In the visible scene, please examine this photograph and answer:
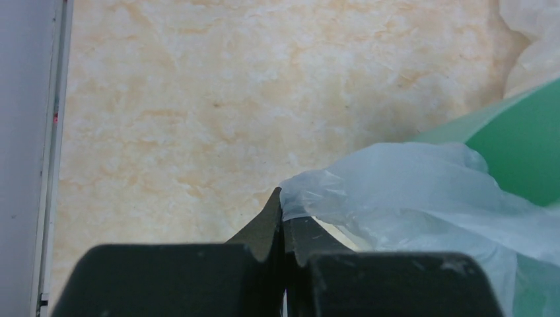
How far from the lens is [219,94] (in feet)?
1.525

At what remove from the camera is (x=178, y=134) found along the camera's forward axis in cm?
45.6

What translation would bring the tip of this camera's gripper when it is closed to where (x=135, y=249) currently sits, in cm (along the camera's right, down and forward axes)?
(-1.8, -0.9, -11.6)

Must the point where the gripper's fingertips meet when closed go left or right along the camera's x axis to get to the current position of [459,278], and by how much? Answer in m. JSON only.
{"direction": "right", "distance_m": 0.019}

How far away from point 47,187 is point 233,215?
298 mm

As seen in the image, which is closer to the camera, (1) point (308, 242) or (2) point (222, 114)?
(1) point (308, 242)

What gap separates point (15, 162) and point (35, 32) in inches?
8.30

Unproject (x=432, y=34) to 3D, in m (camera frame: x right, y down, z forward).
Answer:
(0.259, -0.217, 0.494)

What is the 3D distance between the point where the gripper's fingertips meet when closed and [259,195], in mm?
312

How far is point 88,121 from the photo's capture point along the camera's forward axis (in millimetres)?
449

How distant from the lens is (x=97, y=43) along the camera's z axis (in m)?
0.459

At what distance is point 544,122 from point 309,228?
9.35 inches

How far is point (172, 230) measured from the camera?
1.458ft

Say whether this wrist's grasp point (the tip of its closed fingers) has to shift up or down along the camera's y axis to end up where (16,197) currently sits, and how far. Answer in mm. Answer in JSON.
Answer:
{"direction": "down", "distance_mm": 41}

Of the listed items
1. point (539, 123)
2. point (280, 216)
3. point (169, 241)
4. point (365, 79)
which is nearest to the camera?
point (280, 216)

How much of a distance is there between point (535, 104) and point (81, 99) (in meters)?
0.572

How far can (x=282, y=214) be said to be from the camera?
0.107 metres

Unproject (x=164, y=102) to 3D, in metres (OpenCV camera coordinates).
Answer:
(-0.195, -0.091, 0.459)

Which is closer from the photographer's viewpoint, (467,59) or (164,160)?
(164,160)

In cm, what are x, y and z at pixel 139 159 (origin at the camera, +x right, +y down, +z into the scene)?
(-23.0, 0.2, 45.0)

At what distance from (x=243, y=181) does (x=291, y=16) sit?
0.291 metres

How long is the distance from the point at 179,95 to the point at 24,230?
32.2 centimetres

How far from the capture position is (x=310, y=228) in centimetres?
9.2

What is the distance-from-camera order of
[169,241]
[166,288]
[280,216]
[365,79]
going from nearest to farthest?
[166,288] < [280,216] < [169,241] < [365,79]

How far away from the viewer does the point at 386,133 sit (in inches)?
18.77

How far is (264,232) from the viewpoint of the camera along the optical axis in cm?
8.8

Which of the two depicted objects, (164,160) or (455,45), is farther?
(455,45)
